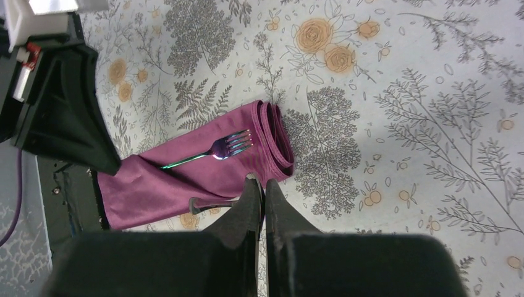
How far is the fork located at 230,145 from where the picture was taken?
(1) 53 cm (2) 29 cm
2
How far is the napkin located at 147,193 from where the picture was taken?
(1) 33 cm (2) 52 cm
1
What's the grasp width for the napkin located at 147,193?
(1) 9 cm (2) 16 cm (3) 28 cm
1
